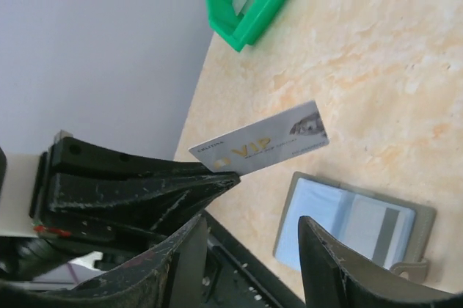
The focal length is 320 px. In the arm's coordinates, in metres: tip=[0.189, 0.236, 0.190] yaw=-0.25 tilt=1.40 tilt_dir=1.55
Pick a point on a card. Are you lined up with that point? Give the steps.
Card: pixel (287, 135)
Spot straight below the gripper: (432, 261)
Offset right in the picture ≈ -0.013 m
Offset up in the picture ≈ 0.068 m
Picture right, in the arm's axes = (cos(yaw), sin(yaw)) = (cos(-0.25), sin(-0.25)) = (0.969, -0.247)
Picture up, in the arm's axes = (-sin(yaw), cos(yaw)) = (0.247, 0.969)
Move = offset right × picture right + offset up × picture up = -0.013 × (0.969, -0.247) + 0.068 × (0.247, 0.969) = (0.004, 0.069) m
Goal = tip + move = (0.189, 0.236) + (0.004, 0.069) = (0.193, 0.305) m
Length of the move = √(0.004² + 0.069²) = 0.069 m
Lined up (within 0.02 m)? 0.069 ≥ 0.02, so no
